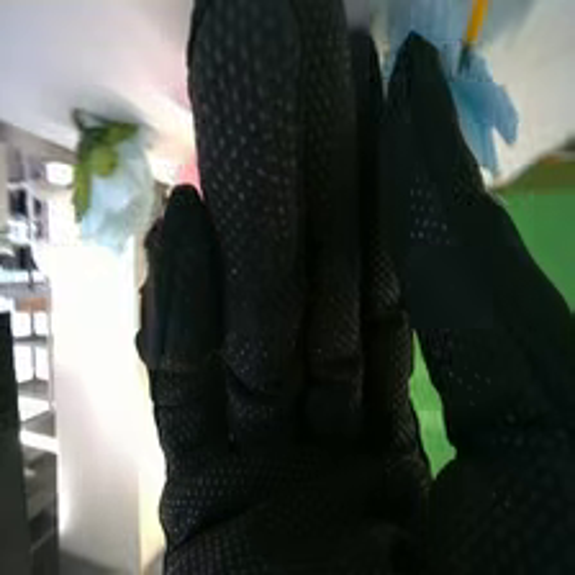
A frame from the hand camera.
Query: Can you tell how far the point at (x=24, y=350) is from the camera? Measure in m.
Result: 3.88 m from the camera.
Query: Determine the distance from the point at (x=62, y=471) to the point at (x=91, y=234). Measure in m.
Result: Just about 3.67 m.
Query: Please give distance of the point at (x=80, y=268) from the point at (x=119, y=309). Measure in m.
Result: 0.47 m or so.
